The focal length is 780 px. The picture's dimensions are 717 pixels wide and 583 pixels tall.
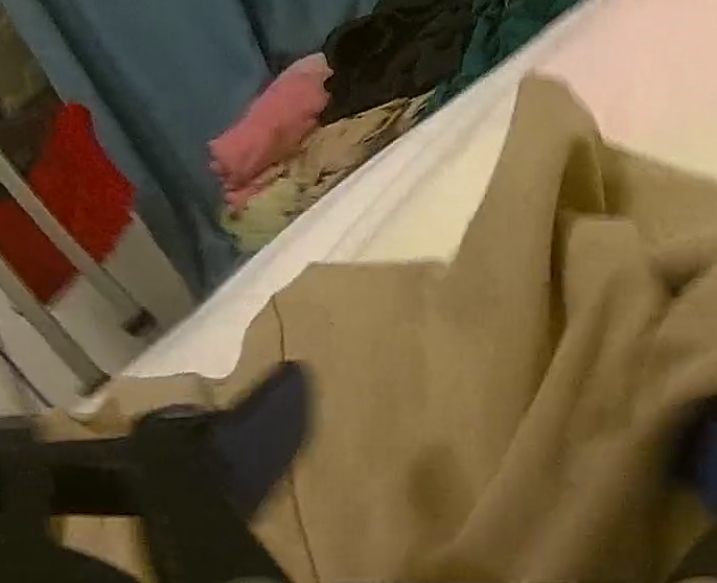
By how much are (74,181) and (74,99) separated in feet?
0.86

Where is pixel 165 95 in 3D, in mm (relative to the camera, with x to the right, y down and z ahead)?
(-331, -320, 1254)

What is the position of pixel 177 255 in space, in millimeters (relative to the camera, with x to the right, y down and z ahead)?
(-298, -54, 1253)

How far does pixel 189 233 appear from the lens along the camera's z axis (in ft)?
4.24

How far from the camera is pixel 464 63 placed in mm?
943

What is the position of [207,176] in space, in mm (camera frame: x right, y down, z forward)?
(-257, -189, 1288)

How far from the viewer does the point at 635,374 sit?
0.344 ft

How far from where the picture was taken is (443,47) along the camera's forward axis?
3.229 feet

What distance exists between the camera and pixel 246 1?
4.097 feet

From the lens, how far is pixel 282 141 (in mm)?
1137

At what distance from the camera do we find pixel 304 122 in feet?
3.73

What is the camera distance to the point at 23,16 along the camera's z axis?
118.8 cm

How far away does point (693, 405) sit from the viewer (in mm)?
96

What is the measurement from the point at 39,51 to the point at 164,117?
0.26 meters

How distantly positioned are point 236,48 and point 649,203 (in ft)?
3.96
